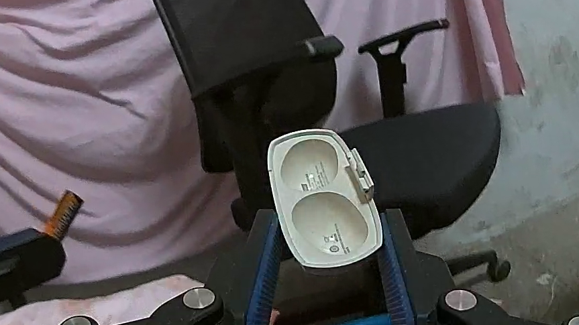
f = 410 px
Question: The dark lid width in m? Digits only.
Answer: no dark lid in view

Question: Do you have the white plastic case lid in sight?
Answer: yes

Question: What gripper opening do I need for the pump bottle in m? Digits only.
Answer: not in this picture

